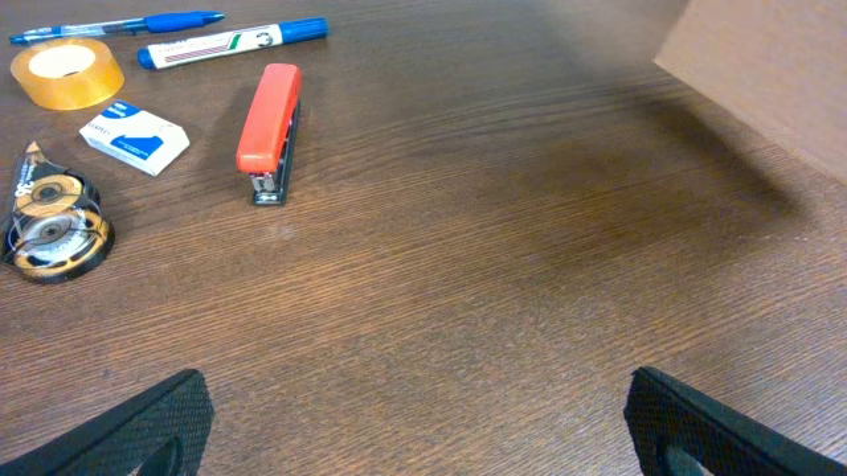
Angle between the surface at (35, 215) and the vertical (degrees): 83°
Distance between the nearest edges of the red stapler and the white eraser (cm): 4.6 centimeters
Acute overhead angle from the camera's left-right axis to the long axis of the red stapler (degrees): 87°
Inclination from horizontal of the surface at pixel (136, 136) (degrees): 6°
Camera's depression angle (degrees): 55°
